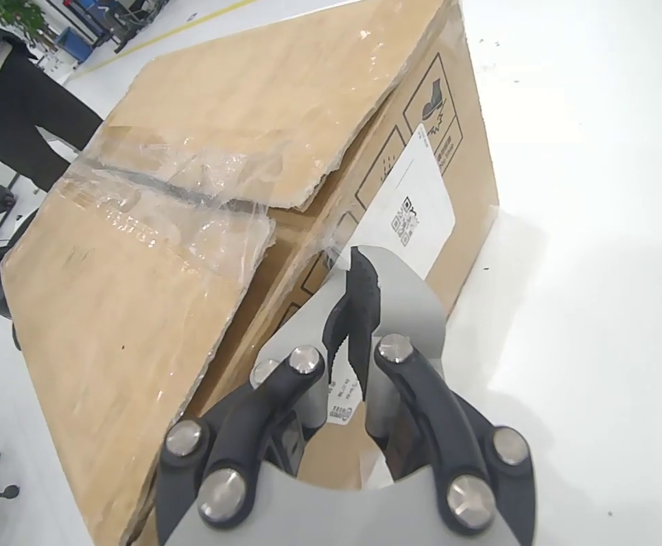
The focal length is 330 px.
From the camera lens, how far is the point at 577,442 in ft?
0.551

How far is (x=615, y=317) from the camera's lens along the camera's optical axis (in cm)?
18.1

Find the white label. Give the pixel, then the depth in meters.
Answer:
(417,204), 0.161 meters

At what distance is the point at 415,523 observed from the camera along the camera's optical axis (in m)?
0.053

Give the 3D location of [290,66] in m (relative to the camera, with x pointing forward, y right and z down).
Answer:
(0.165, -0.022, -0.104)

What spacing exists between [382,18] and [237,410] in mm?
167

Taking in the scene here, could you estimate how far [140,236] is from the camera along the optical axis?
17.2cm

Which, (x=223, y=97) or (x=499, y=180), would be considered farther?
(x=499, y=180)

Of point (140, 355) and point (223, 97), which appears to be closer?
point (140, 355)

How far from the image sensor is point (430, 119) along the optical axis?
0.478ft

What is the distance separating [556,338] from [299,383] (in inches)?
7.37

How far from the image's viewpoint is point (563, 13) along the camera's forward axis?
0.941ft

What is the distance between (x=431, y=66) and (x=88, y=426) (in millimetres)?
204

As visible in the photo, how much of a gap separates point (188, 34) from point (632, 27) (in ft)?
12.816

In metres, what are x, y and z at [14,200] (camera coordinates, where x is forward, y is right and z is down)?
(3.637, -3.515, -0.795)

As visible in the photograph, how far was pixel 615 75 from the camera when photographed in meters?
0.237

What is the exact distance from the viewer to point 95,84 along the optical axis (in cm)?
423.2

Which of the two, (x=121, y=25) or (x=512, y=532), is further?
(x=121, y=25)
